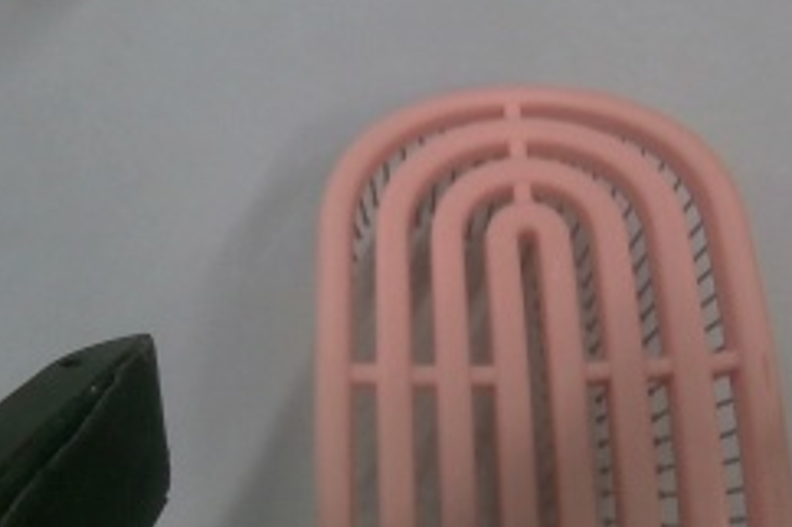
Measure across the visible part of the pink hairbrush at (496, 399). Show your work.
True span ≈ 7.2 cm
Edges: (319, 399), (780, 399)
Apparent span = 780 − 319 = 461 px
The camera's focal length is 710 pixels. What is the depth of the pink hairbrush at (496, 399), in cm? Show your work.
Depth = focal length × true span ÷ apparent span = 710 × 7.2 ÷ 461 = 11.1 cm
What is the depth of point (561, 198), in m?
0.129
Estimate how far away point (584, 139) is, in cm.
13.1
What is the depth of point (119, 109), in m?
0.161
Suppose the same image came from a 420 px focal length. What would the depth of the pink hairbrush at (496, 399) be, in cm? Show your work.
Depth = focal length × true span ÷ apparent span = 420 × 7.2 ÷ 461 = 6.6 cm
